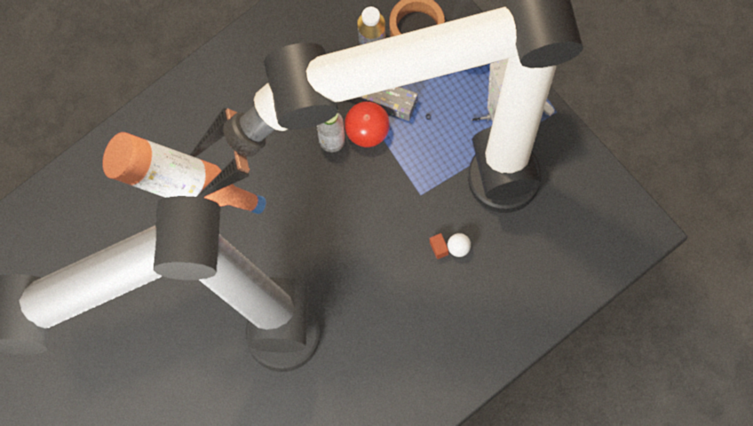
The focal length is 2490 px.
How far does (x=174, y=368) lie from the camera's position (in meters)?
4.324

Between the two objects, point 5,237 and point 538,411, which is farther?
point 538,411

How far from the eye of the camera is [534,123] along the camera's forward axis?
4.054 m

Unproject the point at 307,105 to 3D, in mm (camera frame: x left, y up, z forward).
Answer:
(107, 167, 3849)

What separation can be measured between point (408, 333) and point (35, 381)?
0.654m

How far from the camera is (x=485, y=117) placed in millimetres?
4443

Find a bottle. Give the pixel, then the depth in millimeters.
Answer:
[170,172], 3985 millimeters

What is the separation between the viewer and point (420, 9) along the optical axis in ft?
14.780

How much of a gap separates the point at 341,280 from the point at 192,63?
0.491 meters

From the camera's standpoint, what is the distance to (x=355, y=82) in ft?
12.580

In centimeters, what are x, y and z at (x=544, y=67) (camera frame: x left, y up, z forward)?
(-25.4, 22.1, 375.8)

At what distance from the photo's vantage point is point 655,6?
549.3 centimetres

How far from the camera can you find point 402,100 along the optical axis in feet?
14.522

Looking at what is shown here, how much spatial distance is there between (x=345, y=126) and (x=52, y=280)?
29.57 inches

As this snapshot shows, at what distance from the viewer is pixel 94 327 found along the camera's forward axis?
435.0 centimetres

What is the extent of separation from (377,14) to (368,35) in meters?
0.049

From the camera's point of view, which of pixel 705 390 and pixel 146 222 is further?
pixel 705 390
